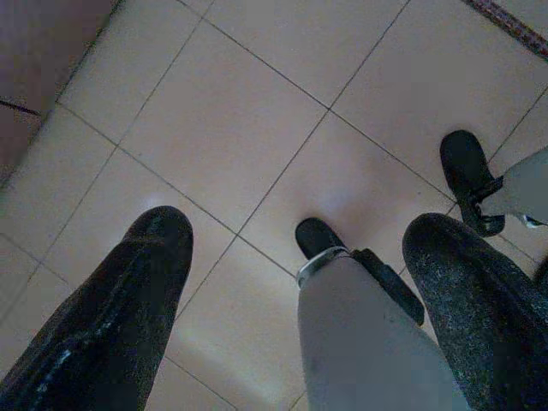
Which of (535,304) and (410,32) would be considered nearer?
(535,304)

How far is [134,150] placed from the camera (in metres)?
0.671

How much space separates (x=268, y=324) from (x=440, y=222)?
0.639m

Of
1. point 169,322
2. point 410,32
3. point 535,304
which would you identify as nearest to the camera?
point 535,304

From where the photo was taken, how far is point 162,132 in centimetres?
66.3

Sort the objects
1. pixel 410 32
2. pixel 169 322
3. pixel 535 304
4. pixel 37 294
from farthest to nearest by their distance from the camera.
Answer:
pixel 37 294 → pixel 410 32 → pixel 169 322 → pixel 535 304

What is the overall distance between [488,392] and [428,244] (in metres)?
0.036

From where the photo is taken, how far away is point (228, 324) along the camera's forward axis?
68.8cm

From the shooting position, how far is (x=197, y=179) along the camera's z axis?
666mm

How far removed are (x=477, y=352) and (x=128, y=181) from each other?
0.694 metres

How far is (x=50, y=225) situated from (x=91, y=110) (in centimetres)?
24.9

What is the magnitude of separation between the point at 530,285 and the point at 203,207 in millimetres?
634

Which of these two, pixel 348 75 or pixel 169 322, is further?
pixel 348 75

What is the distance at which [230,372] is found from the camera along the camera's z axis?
0.699 m

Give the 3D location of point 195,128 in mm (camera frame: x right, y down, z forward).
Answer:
(-154, -146, 656)

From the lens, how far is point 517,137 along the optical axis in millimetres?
605

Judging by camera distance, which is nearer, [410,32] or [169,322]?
[169,322]

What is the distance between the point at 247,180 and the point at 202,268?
19.5 centimetres

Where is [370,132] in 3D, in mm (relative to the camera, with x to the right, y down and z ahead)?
(170, -133, 630)

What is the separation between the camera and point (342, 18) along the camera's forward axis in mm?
610

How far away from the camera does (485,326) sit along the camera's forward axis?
68mm

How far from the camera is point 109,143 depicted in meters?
0.672

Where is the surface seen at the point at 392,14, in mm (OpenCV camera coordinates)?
(202, -333, 601)
